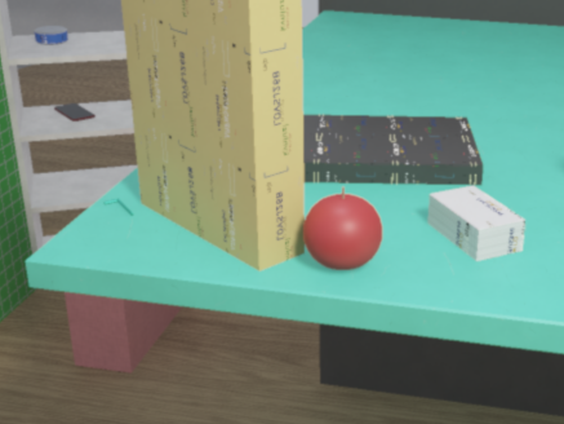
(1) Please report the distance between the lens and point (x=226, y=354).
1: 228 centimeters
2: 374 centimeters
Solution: 1
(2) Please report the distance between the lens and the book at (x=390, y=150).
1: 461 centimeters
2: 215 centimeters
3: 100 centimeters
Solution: 3
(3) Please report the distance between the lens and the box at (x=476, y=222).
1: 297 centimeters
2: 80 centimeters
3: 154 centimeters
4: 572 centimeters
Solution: 2
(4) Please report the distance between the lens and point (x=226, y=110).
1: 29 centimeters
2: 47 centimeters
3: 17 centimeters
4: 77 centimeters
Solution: 4
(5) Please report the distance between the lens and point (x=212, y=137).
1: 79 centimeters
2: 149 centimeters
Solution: 1
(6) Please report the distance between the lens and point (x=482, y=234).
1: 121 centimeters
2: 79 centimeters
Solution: 2
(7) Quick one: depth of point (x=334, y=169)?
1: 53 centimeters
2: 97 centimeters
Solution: 2
